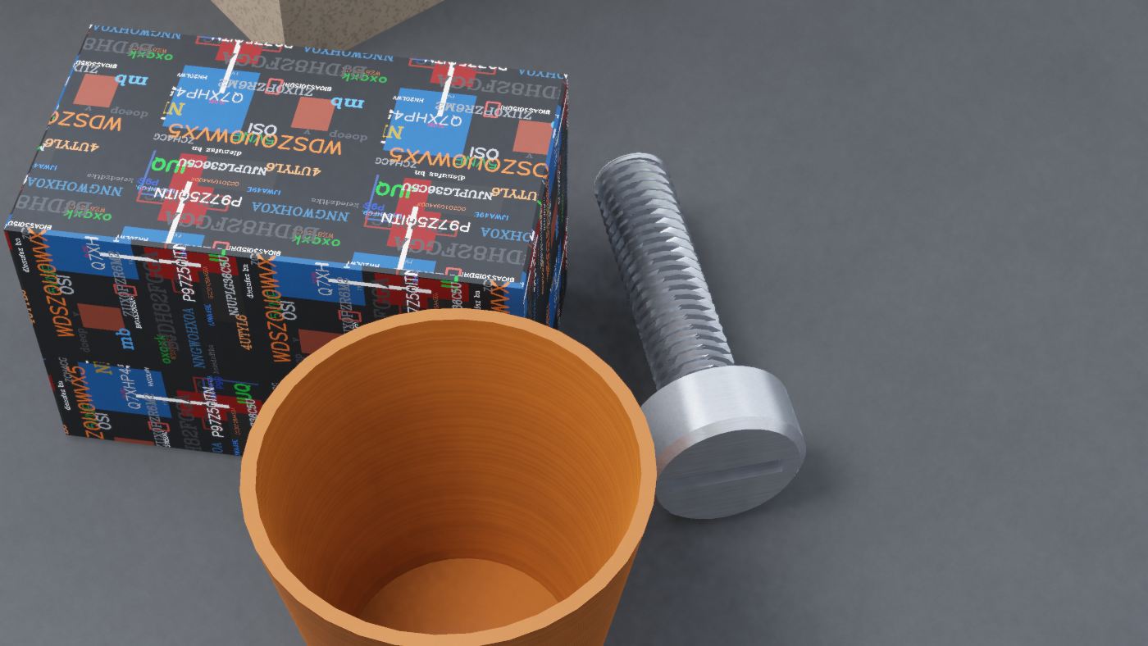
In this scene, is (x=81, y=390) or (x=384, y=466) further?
(x=81, y=390)

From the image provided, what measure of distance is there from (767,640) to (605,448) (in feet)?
0.234

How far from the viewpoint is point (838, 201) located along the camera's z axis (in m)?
0.558

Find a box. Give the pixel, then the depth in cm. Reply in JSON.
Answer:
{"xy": [271, 219], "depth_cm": 45.0}

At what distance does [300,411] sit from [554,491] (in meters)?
0.062

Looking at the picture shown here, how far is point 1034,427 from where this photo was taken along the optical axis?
0.510 metres

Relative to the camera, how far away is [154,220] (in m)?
0.450

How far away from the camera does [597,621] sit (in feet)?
1.340

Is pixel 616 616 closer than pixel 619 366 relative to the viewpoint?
Yes

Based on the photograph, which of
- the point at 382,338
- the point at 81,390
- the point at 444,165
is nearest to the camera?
the point at 382,338

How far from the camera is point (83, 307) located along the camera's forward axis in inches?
18.36

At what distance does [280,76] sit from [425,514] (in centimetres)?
10.5

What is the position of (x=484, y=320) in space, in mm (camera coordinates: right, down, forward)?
(-19, 0, 433)

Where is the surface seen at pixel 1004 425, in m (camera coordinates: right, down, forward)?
(0.105, 0.025, 0.511)

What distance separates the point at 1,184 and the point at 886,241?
0.771 ft

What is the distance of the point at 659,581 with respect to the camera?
0.482 m

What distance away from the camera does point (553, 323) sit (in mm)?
513

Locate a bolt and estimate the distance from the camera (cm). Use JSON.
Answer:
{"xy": [701, 396], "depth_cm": 46.9}

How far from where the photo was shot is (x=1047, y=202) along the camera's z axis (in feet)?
1.830
